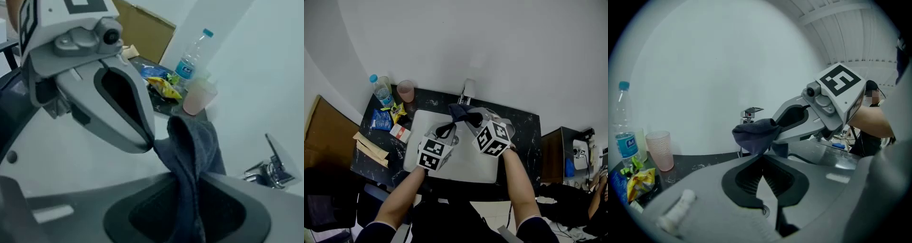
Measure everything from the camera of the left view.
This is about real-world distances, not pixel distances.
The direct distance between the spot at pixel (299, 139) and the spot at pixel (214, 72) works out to 40.6 cm.
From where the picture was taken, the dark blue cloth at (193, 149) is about 9.9 cm away.
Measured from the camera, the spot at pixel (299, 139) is 12.2 cm away.
